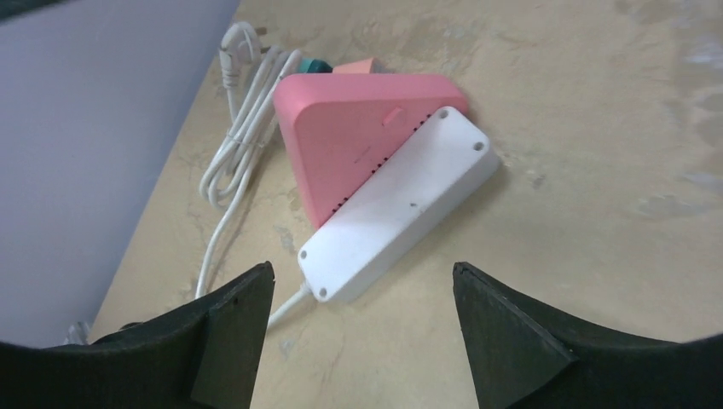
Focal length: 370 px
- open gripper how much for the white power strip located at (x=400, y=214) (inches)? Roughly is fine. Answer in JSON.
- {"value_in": 2}
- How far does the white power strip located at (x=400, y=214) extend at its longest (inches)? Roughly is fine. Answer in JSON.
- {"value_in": 6}
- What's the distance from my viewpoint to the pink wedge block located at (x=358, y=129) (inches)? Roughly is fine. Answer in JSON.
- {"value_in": 9}
